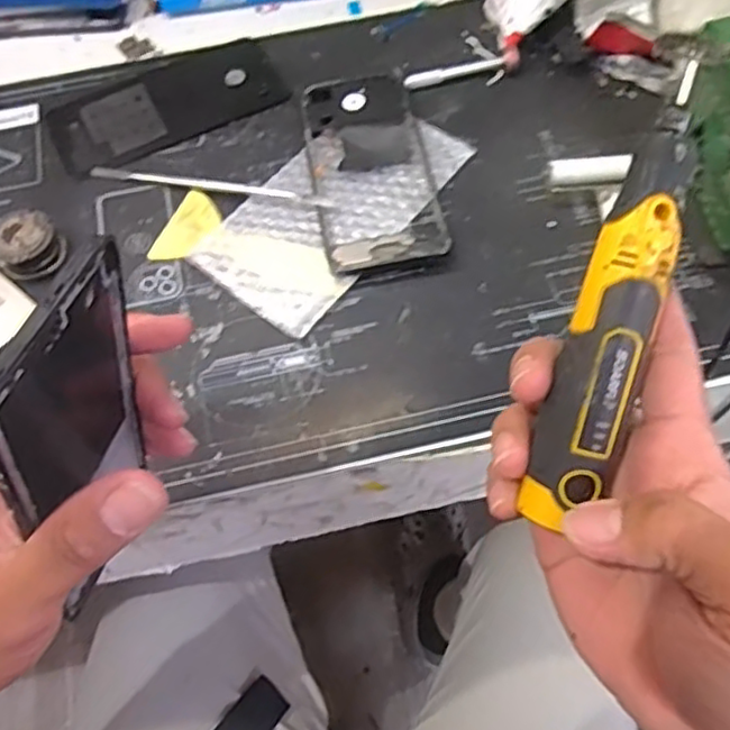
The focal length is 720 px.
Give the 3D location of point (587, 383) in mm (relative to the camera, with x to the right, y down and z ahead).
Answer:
(72, 6, 233)

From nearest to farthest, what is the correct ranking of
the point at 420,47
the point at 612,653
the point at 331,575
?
the point at 612,653 → the point at 420,47 → the point at 331,575

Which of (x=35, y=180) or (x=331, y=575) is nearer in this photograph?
(x=35, y=180)

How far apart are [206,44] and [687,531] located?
504 mm

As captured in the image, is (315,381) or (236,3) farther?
(236,3)

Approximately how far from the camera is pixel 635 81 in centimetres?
49.7

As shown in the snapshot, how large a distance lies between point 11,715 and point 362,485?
37.38 inches

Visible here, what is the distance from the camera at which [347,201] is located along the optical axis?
1.484 ft

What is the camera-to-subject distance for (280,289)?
0.423 metres

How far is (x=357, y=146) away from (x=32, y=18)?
0.287 m

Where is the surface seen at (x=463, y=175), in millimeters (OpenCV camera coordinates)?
(64, -123, 465)

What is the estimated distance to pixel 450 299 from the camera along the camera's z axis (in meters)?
0.425

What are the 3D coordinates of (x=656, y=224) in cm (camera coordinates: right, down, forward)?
(9.1, -4.4, 22.4)

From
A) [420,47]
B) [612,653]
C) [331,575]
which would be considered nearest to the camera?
[612,653]

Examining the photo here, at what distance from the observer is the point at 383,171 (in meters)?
0.463

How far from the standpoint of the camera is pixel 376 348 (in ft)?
1.352

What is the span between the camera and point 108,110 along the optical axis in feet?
1.650

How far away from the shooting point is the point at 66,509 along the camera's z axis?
219 millimetres

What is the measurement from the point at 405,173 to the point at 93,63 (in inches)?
10.17

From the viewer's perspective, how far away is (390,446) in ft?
1.271

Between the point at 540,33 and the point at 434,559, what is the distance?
768mm

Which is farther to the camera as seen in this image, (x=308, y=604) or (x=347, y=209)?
(x=308, y=604)

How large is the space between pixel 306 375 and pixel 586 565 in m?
0.194
